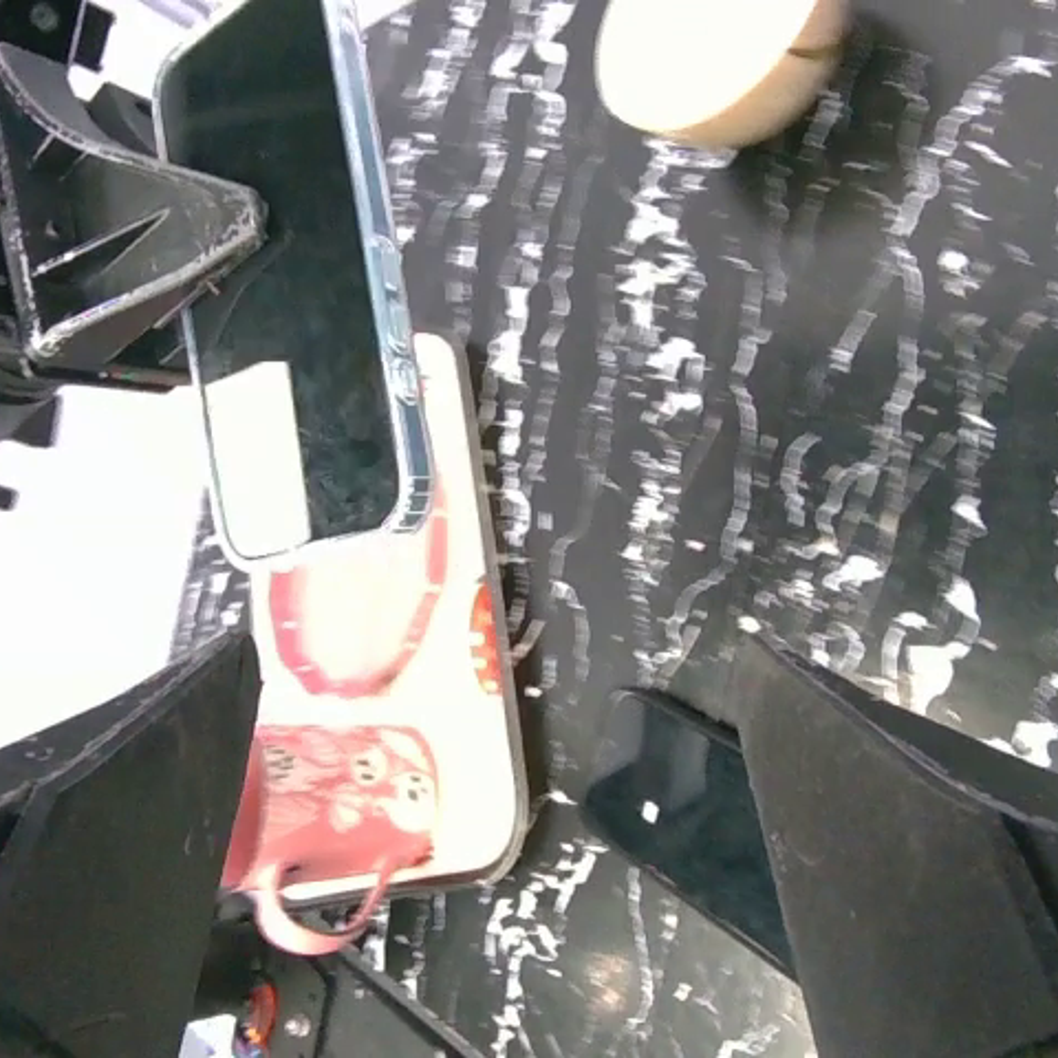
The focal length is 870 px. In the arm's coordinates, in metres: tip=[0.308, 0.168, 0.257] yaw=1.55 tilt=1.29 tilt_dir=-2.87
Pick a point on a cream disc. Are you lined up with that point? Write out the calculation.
Cream disc: pixel (717, 54)
Going straight down, the gripper lands at: (981, 724)
Offset right in the image ≈ -0.040 m
Offset up in the image ≈ 0.290 m
Image right, in the arm's axes = (cos(yaw), sin(yaw)) = (cos(1.55), sin(1.55)) = (0.021, 1.000)
Image up, in the arm's axes = (-sin(yaw), cos(yaw)) = (-1.000, 0.021)
Move = offset right × image right + offset up × image up = -0.040 × (0.021, 1.000) + 0.290 × (-1.000, 0.021) = (-0.291, -0.034) m
Goal = tip + move = (0.308, 0.168) + (-0.291, -0.034) = (0.017, 0.134) m
Length of the move = √((-0.291)² + (-0.034)²) = 0.293 m
Lined up (within 0.02 m)? 0.293 ≥ 0.02, so no
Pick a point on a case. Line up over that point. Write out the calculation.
Case: pixel (287, 245)
Going straight down, the gripper lands at: (981, 724)
Offset right in the image ≈ -0.062 m
Offset up in the image ≈ 0.109 m
Image right, in the arm's axes = (cos(yaw), sin(yaw)) = (cos(1.55), sin(1.55)) = (0.021, 1.000)
Image up, in the arm's axes = (-sin(yaw), cos(yaw)) = (-1.000, 0.021)
Move = offset right × image right + offset up × image up = -0.062 × (0.021, 1.000) + 0.109 × (-1.000, 0.021) = (-0.110, -0.060) m
Goal = tip + move = (0.308, 0.168) + (-0.110, -0.060) = (0.198, 0.108) m
Length of the move = √((-0.110)² + (-0.060)²) = 0.125 m
Lined up to begin with (within 0.02 m)? 0.125 ≥ 0.02, so no
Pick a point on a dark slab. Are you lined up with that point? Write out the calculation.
Dark slab: pixel (673, 801)
Going straight down, the gripper lands at: (981, 724)
Offset right in the image ≈ -0.129 m
Offset up in the image ≈ -0.026 m
Image right, in the arm's axes = (cos(yaw), sin(yaw)) = (cos(1.55), sin(1.55)) = (0.021, 1.000)
Image up, in the arm's axes = (-sin(yaw), cos(yaw)) = (-1.000, 0.021)
Move = offset right × image right + offset up × image up = -0.129 × (0.021, 1.000) + (-0.026) × (-1.000, 0.021) = (0.023, -0.130) m
Goal = tip + move = (0.308, 0.168) + (0.023, -0.130) = (0.331, 0.038) m
Length of the move = √(0.023² + (-0.130)²) = 0.132 m
Lined up (within 0.02 m)? 0.132 ≥ 0.02, so no
